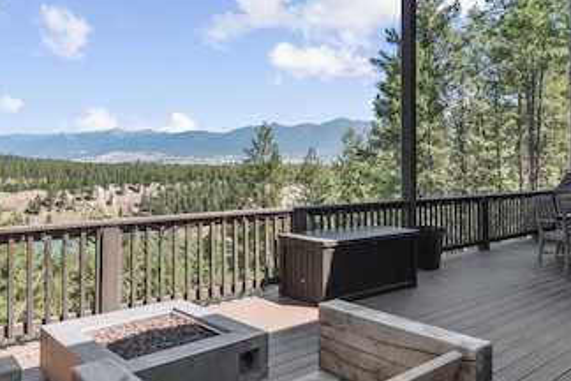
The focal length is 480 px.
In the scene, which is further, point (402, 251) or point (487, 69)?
point (487, 69)

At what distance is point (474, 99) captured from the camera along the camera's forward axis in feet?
64.5

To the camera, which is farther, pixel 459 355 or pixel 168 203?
pixel 168 203

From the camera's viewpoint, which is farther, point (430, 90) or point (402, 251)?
point (430, 90)

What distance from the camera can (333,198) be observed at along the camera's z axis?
3085cm

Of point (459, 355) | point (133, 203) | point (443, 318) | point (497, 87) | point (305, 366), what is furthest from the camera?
point (133, 203)

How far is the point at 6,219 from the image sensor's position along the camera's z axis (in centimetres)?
1887

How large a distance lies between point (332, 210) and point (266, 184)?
88.6 feet

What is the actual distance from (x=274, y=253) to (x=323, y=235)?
2.31 ft

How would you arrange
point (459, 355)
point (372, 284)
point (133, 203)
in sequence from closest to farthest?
point (459, 355), point (372, 284), point (133, 203)

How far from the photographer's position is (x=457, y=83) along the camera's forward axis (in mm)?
19628

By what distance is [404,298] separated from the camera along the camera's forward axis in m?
4.54

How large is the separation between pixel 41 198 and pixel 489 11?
3056 centimetres

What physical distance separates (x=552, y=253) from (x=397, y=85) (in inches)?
464

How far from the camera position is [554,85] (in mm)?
16917

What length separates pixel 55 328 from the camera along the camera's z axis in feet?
8.96

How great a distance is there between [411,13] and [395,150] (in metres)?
14.7

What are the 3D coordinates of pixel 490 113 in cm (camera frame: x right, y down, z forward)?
(828, -319, 1973)

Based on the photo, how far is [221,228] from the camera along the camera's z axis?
14.3 feet

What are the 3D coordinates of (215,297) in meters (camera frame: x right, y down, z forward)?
(-0.64, 0.94, 4.50)

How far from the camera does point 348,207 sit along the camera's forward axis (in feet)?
17.4

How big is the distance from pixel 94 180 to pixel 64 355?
3884 cm

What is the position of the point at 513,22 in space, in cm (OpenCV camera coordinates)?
(755, -563, 1586)
